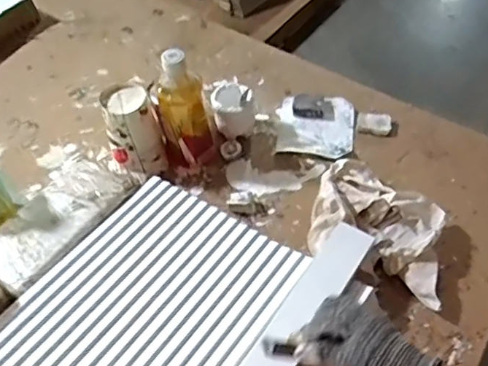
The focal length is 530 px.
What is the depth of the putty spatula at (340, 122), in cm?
84.8
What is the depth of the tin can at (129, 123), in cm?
76.4
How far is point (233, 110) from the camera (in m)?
0.786
